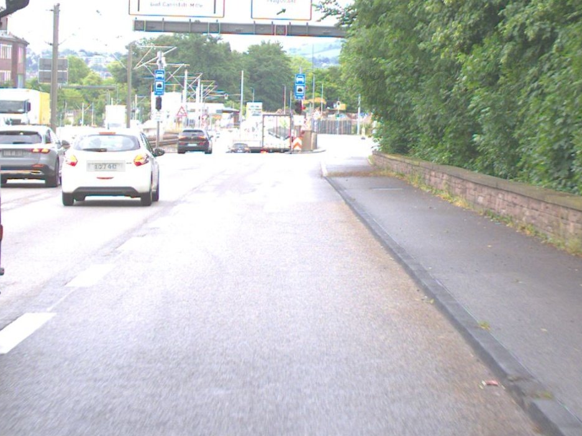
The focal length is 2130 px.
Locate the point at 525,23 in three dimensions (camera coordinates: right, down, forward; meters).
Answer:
(3.70, -3.06, 33.56)

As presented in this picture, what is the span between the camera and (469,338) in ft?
49.6

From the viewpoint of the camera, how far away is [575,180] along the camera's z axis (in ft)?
94.6

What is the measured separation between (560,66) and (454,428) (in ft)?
74.0

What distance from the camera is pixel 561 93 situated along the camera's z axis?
33426 mm

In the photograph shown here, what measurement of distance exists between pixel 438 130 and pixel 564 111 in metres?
29.3

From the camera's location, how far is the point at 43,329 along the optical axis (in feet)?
51.5

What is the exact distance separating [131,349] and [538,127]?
21.5 m

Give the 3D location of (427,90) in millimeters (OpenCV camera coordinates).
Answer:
(3889, -3596, 60407)

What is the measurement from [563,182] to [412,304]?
497 inches

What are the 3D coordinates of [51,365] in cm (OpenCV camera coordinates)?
(-151, 92, 1343)

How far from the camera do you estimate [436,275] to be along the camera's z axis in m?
20.6

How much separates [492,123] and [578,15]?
2079 centimetres

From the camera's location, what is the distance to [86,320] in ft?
53.6

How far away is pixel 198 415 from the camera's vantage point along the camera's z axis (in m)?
11.1

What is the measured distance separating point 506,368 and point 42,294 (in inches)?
264

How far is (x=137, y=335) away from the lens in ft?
50.4

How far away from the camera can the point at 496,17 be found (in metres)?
33.9
